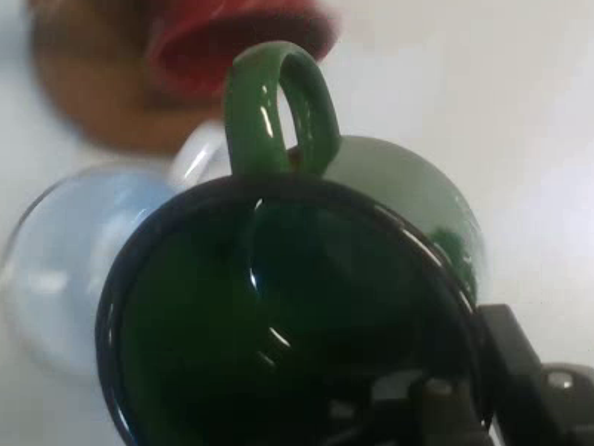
The surface at [535, 174] lies at roughly 52 cm from the camera.
Looking through the camera, the surface at [129, 36] is about 49 cm away.
From where the picture was taken, the surface at [495, 180] is about 52 cm away.
From where the picture was taken, the surface at [525, 237] is about 51 cm away.
The z-distance from the camera to the surface at [165, 135] is 53 cm.
In camera coordinates, the surface at [6, 340] has a depth of 53 cm.
